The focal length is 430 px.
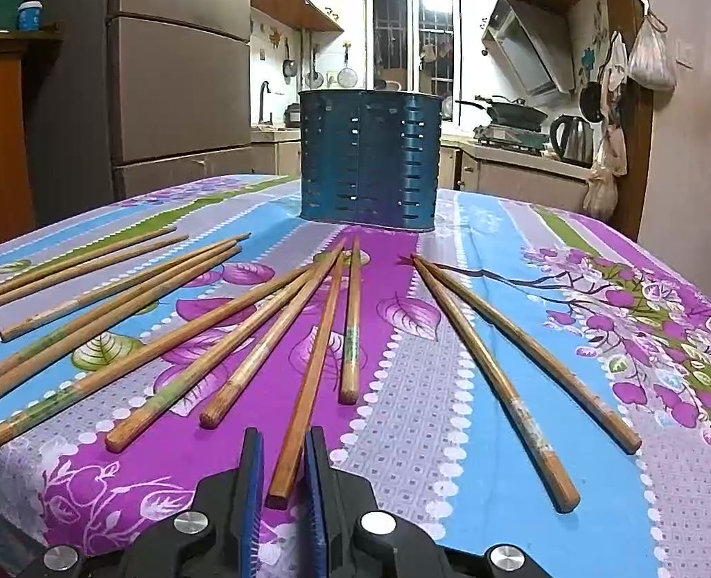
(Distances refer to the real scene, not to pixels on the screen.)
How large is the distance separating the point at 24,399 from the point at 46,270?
182 mm

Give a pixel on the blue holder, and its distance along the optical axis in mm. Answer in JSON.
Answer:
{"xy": [369, 162], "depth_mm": 412}

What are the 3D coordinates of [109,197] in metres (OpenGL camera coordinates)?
(-0.536, 0.218, -0.822)

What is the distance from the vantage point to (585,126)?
4.847ft

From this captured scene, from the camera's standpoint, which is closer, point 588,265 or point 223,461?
point 223,461

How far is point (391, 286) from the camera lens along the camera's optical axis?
0.274m

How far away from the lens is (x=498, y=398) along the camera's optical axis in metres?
0.166

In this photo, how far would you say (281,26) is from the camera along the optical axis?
8.898 ft

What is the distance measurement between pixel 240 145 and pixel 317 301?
1123mm

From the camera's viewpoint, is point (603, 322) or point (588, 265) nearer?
point (603, 322)

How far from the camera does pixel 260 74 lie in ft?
8.330

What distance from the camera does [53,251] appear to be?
331 millimetres

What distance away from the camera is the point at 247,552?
0.065 metres

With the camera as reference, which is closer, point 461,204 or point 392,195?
point 392,195

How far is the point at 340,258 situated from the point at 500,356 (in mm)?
158

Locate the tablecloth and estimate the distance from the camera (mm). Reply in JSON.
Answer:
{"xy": [594, 550], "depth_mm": 93}

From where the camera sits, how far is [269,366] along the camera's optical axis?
6.95 inches

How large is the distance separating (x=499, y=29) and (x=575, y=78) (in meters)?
0.710

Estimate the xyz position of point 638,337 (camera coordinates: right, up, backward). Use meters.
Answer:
(0.183, -0.025, -0.227)
